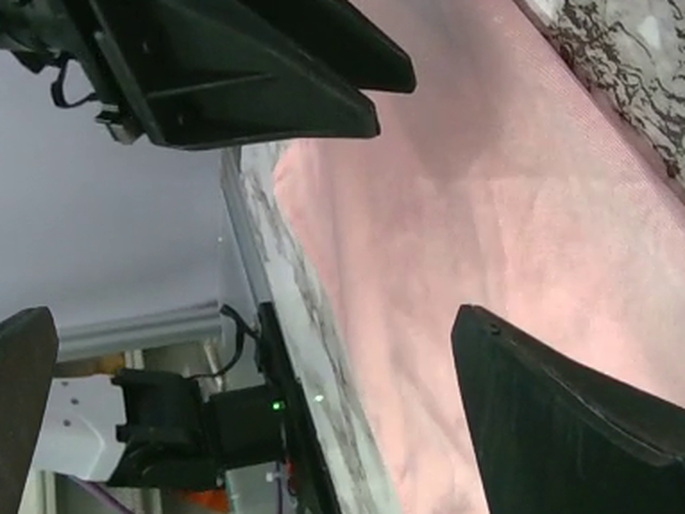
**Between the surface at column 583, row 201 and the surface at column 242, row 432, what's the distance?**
415 mm

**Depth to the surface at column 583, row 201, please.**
193 mm

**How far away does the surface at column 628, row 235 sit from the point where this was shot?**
180 mm

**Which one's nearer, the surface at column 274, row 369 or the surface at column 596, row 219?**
the surface at column 596, row 219

